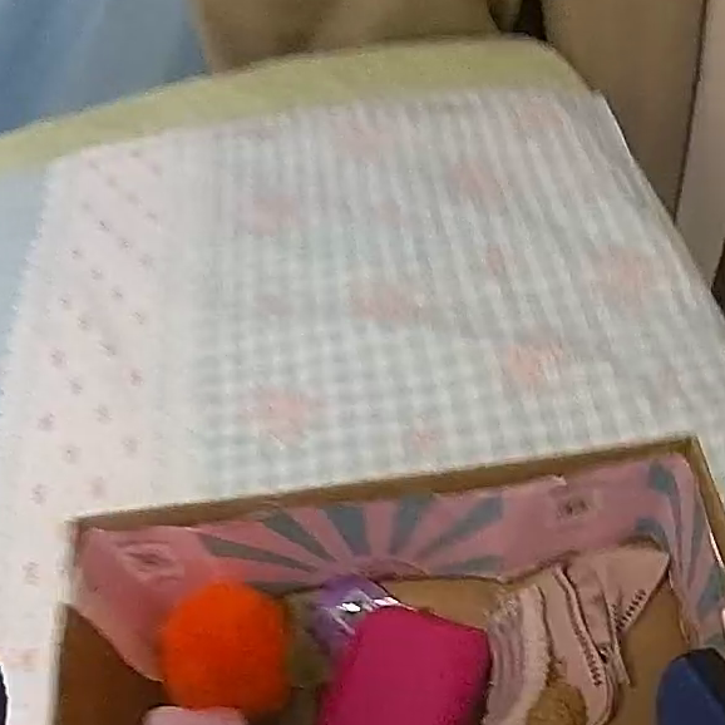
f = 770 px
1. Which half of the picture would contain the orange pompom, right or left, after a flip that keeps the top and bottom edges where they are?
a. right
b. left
a. right
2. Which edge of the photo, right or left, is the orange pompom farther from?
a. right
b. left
a. right
